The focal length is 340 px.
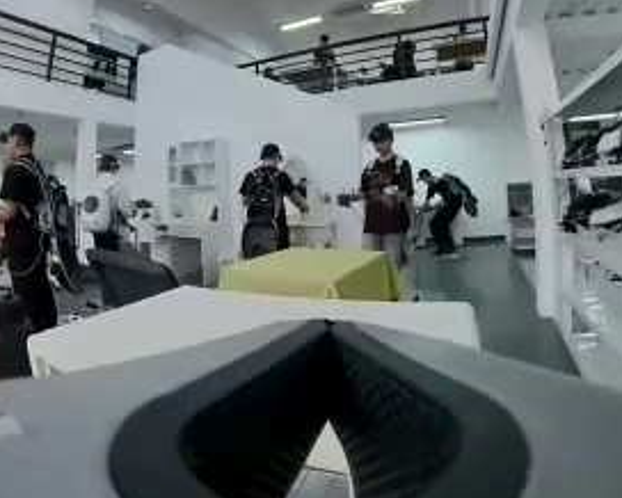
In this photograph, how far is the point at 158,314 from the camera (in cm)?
40.3

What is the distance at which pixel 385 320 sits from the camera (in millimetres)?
365

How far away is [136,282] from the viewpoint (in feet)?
3.249

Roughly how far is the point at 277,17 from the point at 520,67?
18.440 feet

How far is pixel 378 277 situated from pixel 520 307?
68.93 inches

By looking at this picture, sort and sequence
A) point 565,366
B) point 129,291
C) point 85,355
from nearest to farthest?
point 85,355 < point 129,291 < point 565,366

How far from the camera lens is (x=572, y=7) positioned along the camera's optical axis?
200.6 cm

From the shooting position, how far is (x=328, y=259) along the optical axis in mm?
2006

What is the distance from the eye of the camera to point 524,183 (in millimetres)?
4680

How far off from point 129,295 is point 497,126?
17.503 feet

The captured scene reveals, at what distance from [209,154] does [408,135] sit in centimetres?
305.9

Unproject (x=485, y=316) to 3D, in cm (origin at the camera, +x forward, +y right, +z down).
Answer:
(279.3, 145.6, 62.6)

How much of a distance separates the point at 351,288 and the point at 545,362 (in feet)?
4.665

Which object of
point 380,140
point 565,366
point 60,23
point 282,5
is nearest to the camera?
point 565,366

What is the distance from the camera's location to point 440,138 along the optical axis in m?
4.963

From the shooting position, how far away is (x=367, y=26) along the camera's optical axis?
559.3 cm

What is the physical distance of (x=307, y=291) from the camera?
1574mm

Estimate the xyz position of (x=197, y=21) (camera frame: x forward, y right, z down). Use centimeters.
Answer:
(552.7, -229.9, -424.5)

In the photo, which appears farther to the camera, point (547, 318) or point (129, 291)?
point (547, 318)

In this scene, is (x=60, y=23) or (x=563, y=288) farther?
(x=60, y=23)

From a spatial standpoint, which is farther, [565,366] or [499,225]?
[499,225]

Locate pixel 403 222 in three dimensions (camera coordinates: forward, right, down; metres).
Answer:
(2.797, 0.761, -0.200)

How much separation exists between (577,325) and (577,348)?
363mm
